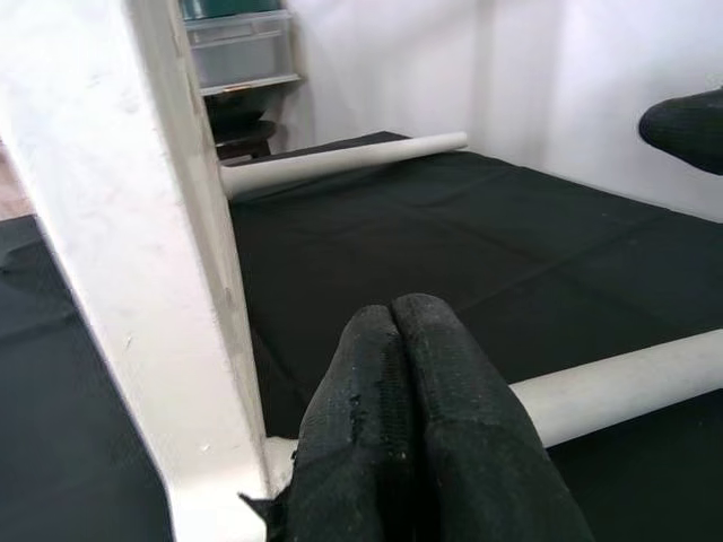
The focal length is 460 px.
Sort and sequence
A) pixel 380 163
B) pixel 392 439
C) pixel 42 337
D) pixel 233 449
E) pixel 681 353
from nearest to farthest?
pixel 392 439, pixel 233 449, pixel 681 353, pixel 42 337, pixel 380 163

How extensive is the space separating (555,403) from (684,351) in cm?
9.5

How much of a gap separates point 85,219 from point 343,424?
10.0cm

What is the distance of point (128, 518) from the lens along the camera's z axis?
0.745 feet

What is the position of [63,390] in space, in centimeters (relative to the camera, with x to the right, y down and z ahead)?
(-20.6, 8.0, 31.6)

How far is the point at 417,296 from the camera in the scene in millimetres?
92

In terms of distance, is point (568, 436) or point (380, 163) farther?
point (380, 163)

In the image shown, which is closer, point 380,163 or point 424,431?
point 424,431

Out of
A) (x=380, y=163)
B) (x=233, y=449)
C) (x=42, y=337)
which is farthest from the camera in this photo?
(x=380, y=163)

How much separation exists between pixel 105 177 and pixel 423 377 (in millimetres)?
101

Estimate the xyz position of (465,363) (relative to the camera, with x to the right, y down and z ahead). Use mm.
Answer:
(15, 14, 70)

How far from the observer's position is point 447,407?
0.205 feet

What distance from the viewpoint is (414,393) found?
0.069 m

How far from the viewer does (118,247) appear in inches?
5.18

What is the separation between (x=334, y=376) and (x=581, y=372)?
22.4 centimetres

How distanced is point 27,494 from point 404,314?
10.46 inches

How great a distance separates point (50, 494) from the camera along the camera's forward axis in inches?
9.59

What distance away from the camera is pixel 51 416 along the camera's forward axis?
0.295 meters

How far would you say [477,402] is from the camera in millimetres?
63

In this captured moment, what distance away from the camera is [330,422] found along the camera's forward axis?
64mm

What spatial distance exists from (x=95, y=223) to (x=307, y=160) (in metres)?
0.669

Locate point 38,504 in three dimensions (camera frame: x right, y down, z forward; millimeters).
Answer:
(-167, 118, 239)
